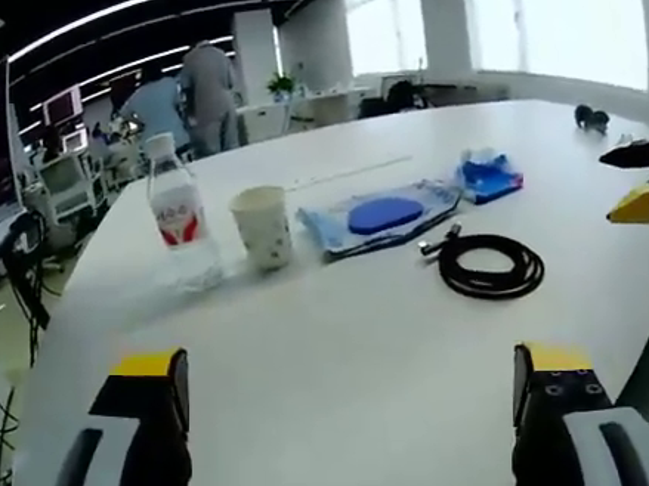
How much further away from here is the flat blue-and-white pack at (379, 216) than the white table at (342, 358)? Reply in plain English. Close to 17.2 cm.
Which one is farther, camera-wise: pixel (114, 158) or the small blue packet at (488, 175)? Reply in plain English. Pixel (114, 158) is further away.
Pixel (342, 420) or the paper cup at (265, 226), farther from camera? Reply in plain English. That would be the paper cup at (265, 226).
